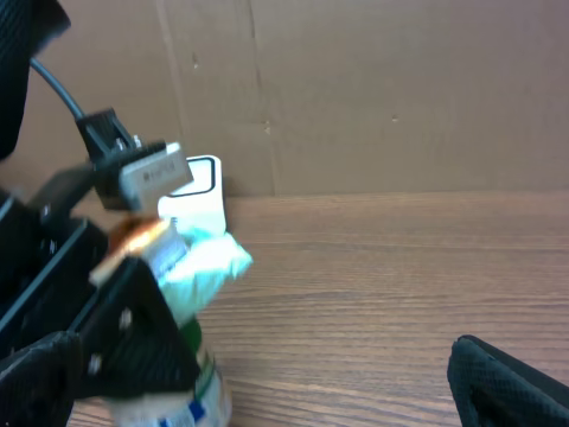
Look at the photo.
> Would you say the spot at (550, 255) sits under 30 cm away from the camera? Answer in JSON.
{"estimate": false}
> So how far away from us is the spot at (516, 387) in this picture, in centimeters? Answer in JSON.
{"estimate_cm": 7.2}
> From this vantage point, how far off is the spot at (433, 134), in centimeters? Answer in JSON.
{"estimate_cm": 55.9}
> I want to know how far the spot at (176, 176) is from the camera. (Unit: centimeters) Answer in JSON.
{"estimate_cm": 20.9}
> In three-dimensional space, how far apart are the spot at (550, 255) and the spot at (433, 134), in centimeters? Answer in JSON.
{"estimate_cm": 22.1}
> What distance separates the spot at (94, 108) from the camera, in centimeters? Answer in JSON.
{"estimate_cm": 65.5}
